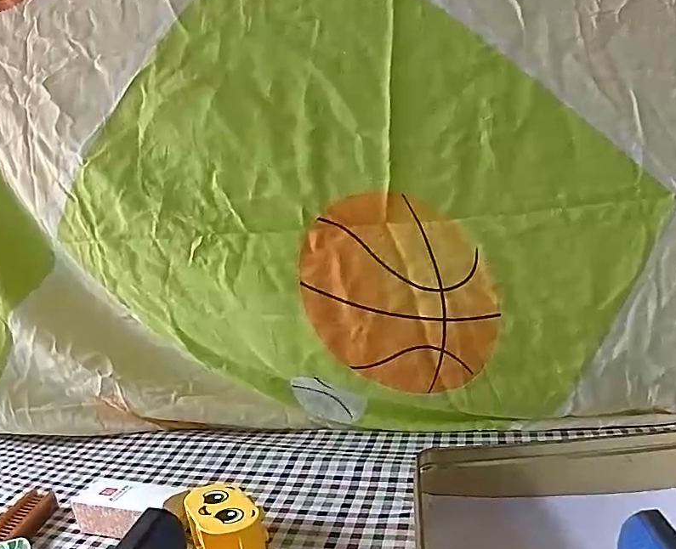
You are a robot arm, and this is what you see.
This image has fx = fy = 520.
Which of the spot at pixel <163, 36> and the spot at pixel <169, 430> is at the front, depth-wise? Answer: the spot at pixel <163, 36>
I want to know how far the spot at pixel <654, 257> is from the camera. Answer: approx. 37.6 centimeters
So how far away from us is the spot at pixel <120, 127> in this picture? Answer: approx. 41.2 centimeters
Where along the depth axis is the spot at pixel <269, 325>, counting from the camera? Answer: approx. 41.8 centimeters
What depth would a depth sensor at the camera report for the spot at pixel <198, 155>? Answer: approx. 40.7 centimeters
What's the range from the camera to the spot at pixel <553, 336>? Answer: approx. 39.2 centimeters
